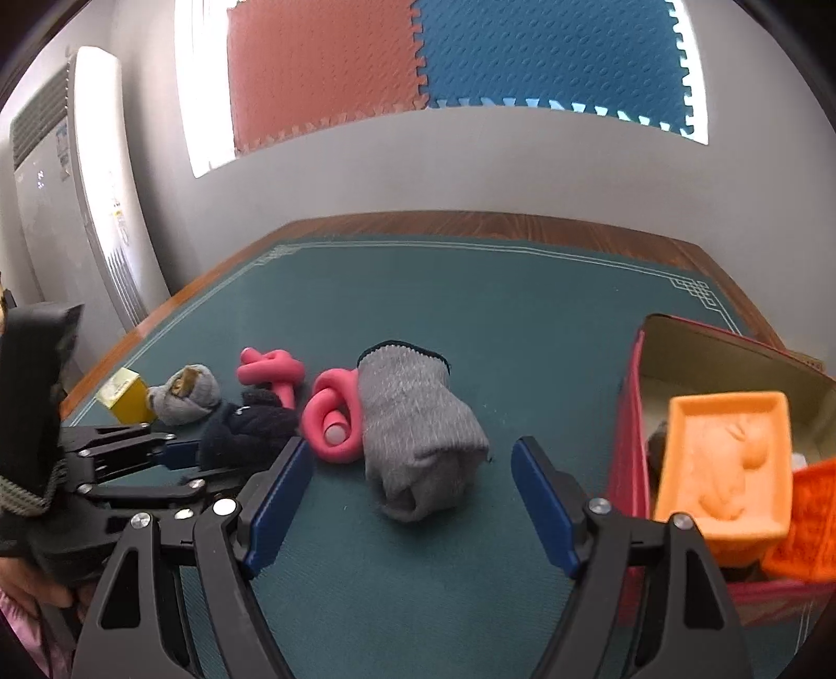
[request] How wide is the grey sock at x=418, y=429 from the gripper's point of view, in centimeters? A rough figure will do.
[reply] 5
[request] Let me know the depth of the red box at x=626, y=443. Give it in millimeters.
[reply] 127
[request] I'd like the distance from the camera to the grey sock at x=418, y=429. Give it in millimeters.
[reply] 134
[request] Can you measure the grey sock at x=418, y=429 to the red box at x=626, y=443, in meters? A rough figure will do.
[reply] 0.10
